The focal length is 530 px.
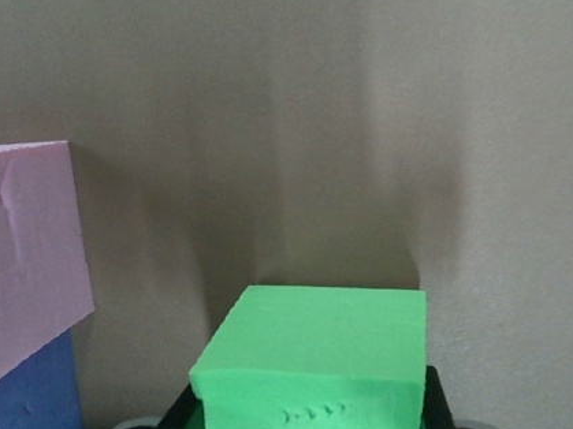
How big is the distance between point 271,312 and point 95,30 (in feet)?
0.357

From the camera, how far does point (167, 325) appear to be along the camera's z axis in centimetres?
20.0

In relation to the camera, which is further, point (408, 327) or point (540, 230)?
point (540, 230)

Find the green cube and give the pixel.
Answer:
(312, 405)

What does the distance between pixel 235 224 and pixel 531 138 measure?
10.4 centimetres

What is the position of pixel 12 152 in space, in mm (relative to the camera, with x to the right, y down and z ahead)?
(-79, -18, 165)

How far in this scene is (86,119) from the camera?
18.9 centimetres

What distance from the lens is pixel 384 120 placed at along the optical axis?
0.173 metres

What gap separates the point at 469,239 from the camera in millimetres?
176

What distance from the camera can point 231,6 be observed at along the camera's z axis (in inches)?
6.80

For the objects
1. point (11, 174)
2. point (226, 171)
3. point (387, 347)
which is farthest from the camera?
point (226, 171)

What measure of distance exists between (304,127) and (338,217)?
33mm

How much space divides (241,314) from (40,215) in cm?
7.1

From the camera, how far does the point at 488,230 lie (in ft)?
0.573

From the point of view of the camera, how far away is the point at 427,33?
0.541ft

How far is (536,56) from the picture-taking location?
0.527 ft

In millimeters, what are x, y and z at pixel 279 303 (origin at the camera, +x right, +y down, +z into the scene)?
(-2, 28, 169)

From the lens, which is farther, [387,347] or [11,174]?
[11,174]
